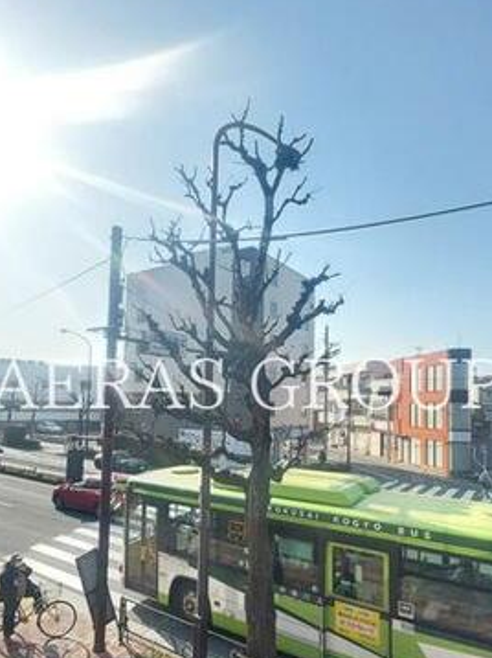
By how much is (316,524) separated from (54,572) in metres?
7.88

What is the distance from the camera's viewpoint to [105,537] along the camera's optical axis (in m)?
8.12

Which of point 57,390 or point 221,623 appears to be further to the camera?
point 57,390

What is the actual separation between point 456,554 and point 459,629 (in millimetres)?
929

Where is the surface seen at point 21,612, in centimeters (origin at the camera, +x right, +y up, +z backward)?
(-373, -472, -849)

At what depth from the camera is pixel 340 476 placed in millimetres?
8940

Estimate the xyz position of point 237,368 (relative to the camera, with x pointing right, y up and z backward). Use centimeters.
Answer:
(-10, -53, -681)

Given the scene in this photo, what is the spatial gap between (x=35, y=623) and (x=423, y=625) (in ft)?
21.4

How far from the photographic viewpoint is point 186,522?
922 cm

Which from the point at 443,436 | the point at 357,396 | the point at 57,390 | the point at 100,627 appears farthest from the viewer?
the point at 57,390

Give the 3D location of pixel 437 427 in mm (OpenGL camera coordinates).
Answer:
(12135, -6344, -33692)

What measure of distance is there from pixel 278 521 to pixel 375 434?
37.2 meters

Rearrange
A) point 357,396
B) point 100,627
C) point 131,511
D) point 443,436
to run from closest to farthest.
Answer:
point 100,627, point 131,511, point 443,436, point 357,396

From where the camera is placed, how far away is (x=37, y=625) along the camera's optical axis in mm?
8597

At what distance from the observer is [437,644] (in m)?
6.39

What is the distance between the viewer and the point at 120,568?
40.8 feet

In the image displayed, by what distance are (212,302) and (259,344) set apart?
919 millimetres

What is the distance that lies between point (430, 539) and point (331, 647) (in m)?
2.31

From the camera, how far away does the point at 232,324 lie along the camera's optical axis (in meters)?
7.21

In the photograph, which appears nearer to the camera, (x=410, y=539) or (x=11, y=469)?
(x=410, y=539)

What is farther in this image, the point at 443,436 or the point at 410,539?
the point at 443,436

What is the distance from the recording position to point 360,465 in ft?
119

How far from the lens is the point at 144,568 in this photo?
989 cm
